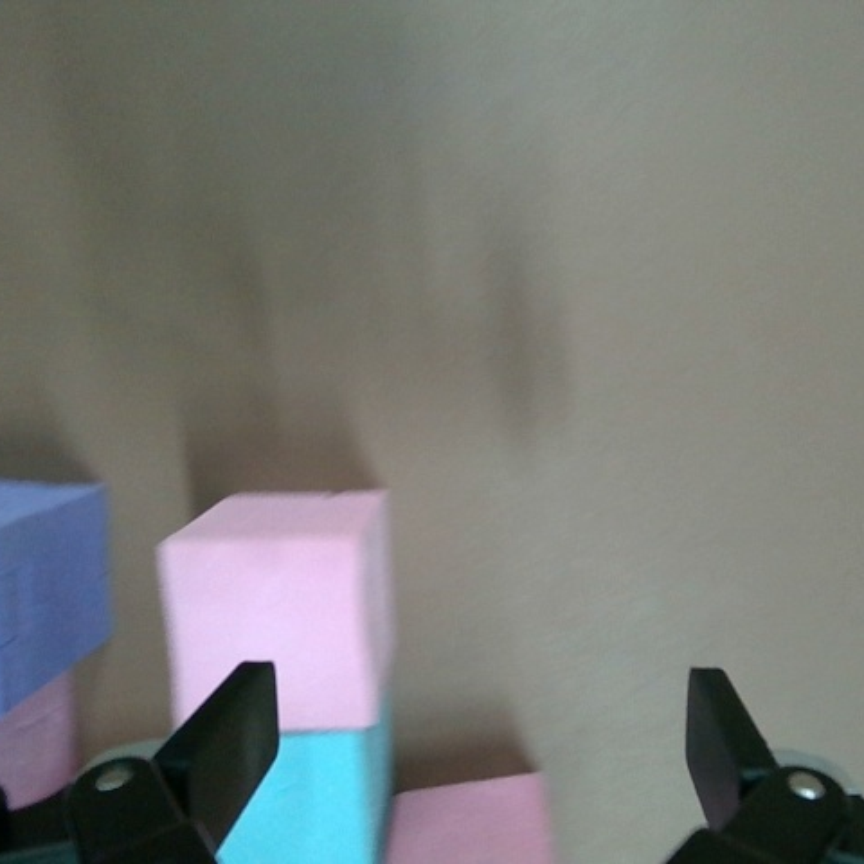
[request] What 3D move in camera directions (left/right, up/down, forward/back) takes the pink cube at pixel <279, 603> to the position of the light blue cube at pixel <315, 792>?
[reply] Right by 8 millimetres, down by 61 millimetres, forward by 8 millimetres.
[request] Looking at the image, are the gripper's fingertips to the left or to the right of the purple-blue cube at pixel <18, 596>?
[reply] Right.
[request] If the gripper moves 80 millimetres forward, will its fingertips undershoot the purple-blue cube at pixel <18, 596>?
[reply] No.
